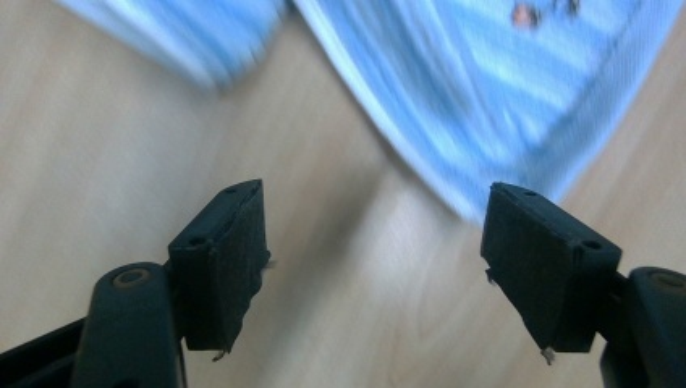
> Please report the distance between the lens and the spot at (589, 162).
~162 millimeters
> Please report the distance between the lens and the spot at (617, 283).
~69 millimeters
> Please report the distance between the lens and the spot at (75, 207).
~148 millimeters
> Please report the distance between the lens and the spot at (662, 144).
~163 millimeters
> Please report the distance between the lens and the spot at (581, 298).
~71 millimeters
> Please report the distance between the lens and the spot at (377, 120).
~151 millimeters
